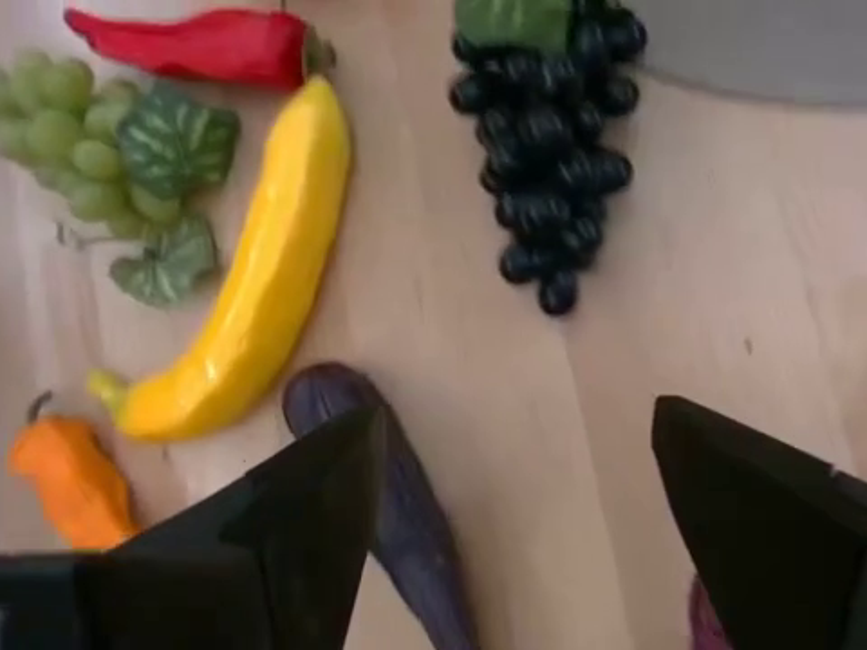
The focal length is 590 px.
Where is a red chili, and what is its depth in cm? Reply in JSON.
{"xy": [242, 46], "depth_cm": 25.5}
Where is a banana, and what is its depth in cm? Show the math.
Location: (190, 399)
Edge pixels: (138, 438), (350, 145)
Size in the image = √((350 − 138)² + (438 − 145)²) = 362 px
Real size ≈ 16.2 cm
Depth = focal length × real size ÷ size in the image = 590 × 16.2 ÷ 362 = 26.4 cm
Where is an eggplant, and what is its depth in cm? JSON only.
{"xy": [329, 389], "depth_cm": 24.8}
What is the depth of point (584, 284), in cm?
24.2
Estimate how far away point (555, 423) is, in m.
0.24
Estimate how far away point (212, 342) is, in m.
0.25
